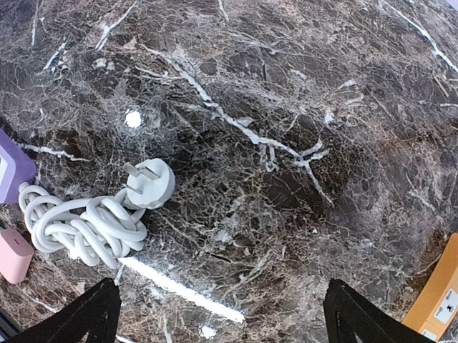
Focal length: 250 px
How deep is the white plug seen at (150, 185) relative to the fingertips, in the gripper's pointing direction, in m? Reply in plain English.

The white plug seen at (150, 185) lies ahead of the gripper tips, along the gripper axis, by 0.074 m.

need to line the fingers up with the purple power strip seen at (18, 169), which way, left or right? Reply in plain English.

The purple power strip seen at (18, 169) is positioned to the gripper's left.

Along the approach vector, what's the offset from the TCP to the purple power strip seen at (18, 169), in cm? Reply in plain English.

Along the gripper's pointing direction, the purple power strip seen at (18, 169) lies ahead of the fingertips by 9.7 cm.

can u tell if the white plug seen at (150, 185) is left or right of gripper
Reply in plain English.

The lateral correction needed for the white plug seen at (150, 185) is to the left.

